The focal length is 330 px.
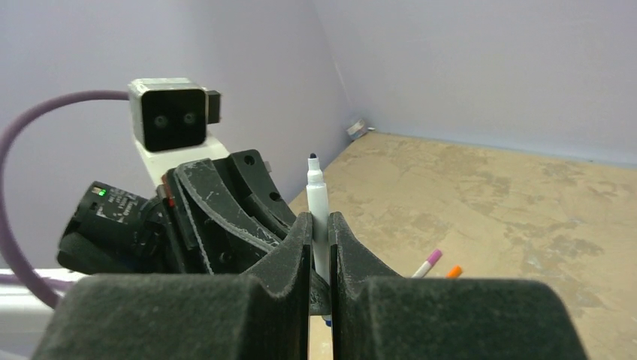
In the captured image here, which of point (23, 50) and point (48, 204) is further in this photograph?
point (48, 204)

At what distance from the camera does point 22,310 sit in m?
0.250

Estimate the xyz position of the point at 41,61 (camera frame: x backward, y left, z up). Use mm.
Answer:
(-496, 439, 192)

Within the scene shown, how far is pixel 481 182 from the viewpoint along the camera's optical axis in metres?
0.634

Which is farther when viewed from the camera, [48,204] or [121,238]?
[48,204]

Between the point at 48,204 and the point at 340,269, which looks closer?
the point at 340,269

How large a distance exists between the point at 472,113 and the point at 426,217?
262 mm

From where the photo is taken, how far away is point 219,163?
21.1cm

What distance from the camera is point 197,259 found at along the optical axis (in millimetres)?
193

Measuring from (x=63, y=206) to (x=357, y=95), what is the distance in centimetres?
71.2

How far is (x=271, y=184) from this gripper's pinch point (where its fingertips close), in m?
0.071

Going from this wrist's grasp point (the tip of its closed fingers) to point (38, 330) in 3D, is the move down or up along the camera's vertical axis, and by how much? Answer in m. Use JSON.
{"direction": "down", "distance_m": 0.103}

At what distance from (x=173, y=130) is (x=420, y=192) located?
559 mm

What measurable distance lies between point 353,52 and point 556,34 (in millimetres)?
439

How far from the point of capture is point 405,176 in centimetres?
73.4

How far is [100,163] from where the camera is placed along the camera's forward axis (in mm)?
576

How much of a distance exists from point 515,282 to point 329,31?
0.886m

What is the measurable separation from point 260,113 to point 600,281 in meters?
0.690

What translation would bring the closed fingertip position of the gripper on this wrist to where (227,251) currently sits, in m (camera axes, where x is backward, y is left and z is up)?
(-0.041, 0.055, -0.024)

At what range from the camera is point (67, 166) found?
21.47 inches

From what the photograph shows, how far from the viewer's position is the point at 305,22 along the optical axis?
794 mm

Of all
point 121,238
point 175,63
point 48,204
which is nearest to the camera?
point 121,238

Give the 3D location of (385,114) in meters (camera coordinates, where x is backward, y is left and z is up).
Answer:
(-0.882, -0.166, 0.191)

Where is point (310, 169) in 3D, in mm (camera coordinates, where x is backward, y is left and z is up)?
(-143, 6, 7)

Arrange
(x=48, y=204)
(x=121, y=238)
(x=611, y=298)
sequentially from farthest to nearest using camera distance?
(x=48, y=204)
(x=611, y=298)
(x=121, y=238)

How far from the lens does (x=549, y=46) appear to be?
20.62 inches

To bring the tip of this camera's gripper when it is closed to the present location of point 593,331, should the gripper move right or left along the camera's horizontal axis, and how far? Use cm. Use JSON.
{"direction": "right", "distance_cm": 32.8}
